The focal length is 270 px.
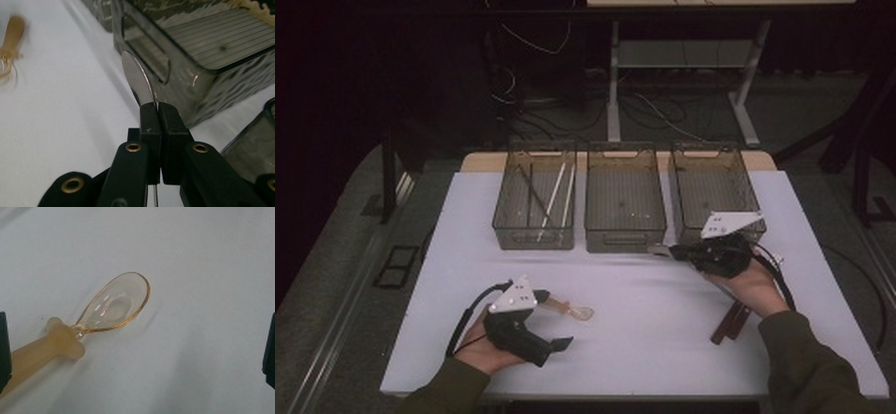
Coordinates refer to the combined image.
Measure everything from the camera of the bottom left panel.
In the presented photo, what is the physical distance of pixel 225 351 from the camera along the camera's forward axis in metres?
0.157

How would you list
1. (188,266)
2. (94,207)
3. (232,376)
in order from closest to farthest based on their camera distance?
(232,376) < (188,266) < (94,207)

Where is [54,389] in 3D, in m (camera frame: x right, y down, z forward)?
(-0.040, 0.038, 0.126)

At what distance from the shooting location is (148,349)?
148mm

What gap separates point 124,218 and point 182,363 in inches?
5.10

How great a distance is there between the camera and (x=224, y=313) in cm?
17.4

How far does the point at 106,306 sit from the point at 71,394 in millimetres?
56

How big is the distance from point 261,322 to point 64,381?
12.6 centimetres

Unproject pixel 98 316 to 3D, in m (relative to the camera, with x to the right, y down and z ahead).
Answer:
(-0.023, 0.004, 0.155)

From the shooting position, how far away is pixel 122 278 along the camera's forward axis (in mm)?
176

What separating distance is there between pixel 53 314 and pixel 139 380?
6.1 cm

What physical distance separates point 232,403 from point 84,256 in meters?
0.127

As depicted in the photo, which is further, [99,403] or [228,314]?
[228,314]

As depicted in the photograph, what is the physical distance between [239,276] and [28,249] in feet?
0.497

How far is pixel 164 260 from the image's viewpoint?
0.194 meters

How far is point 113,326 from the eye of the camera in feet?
0.493

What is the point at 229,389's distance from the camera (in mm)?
144

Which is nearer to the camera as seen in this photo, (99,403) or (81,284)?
(99,403)

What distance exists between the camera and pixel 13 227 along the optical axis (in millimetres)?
188

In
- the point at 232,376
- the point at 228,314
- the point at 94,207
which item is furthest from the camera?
the point at 94,207

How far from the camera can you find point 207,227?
228 mm

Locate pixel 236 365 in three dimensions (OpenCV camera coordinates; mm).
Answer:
(54, 30, 153)

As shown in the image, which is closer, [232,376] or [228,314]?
[232,376]
